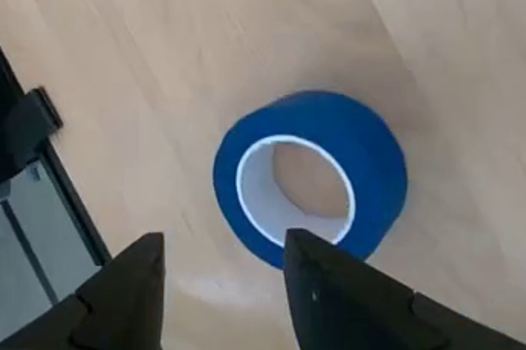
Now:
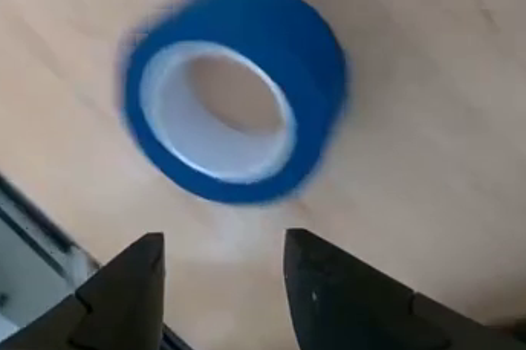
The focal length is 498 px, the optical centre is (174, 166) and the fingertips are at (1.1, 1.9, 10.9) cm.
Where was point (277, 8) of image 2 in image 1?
[363, 123]
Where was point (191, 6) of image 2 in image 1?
[292, 102]
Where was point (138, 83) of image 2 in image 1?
[233, 148]
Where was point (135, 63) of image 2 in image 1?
[236, 133]
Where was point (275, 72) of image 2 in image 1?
[349, 169]
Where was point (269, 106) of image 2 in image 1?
[340, 196]
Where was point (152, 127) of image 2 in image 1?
[233, 186]
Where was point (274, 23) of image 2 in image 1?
[358, 134]
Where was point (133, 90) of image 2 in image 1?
[227, 153]
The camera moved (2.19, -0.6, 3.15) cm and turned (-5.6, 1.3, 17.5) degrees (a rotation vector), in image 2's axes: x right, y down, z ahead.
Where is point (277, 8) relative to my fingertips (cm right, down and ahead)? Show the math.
In image 1: (363, 123)
Lens distortion: small
With the camera's turn undone = (363, 123) rotated by (5.6, -1.3, -17.5) degrees = (324, 21)
Shift in x = 324 − 277 = 47 px
Pixels from centre = 324 − 174 = 150 px
Depth = (focal length × move right − pixels from centre × move ahead) ÷ shift = (498 × 2.19 − 150 × 3.15) ÷ 47 = (1090.62 − 472.5) ÷ 47 = 618.12 ÷ 47 = 13.2 cm
Right of the camera = (x − centre x) × depth ÷ focal length = (277 − 174) × 13.2 ÷ 498 = 2.7 cm
Down from the camera = (y − centre y) × depth ÷ focal length = (8 − 166) × 13.2 ÷ 498 = -4.2 cm
Offset = (right, down, depth) − fingertips = (2.7, -4.2, 13.2) − (1.1, 1.9, 10.9) = (1.6, -6.1, 2.3) cm
Between the fingers? no
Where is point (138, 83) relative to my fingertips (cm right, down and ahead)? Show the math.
In image 1: (233, 148)
Lens distortion: small
With the camera's turn undone = (233, 148) rotated by (5.6, -1.3, -17.5) degrees = (207, 84)
Shift in x = 207 − 138 = 69 px
Pixels from centre = 207 − 174 = 33 px
Depth = (focal length × move right − pixels from centre × move ahead) ÷ shift = (498 × 2.19 − 33 × 3.15) ÷ 69 = (1090.62 − 103.95) ÷ 69 = 986.67 ÷ 69 = 14.3 cm
Right of the camera = (x − centre x) × depth ÷ focal length = (138 − 174) × 14.3 ÷ 498 = -1.0 cm
Down from the camera = (y − centre y) × depth ÷ focal length = (83 − 166) × 14.3 ÷ 498 = -2.4 cm
Offset = (right, down, depth) − fingertips = (-1.0, -2.4, 14.3) − (1.1, 1.9, 10.9) = (-2.1, -4.3, 3.4) cm
Between the fingers? no
